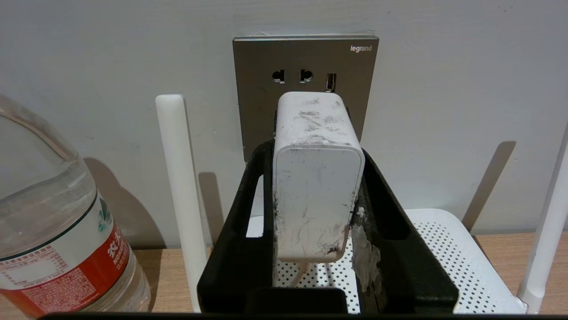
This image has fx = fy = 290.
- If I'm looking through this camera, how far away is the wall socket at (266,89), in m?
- Approximately 0.180 meters
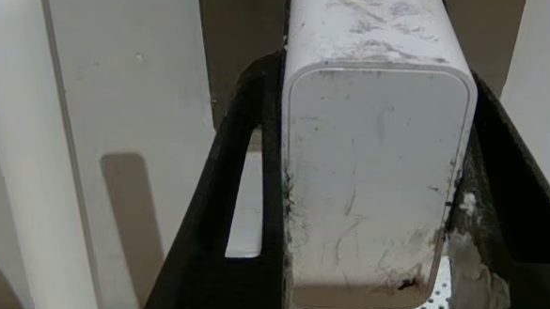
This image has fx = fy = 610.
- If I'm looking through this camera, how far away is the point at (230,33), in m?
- Approximately 0.158 meters
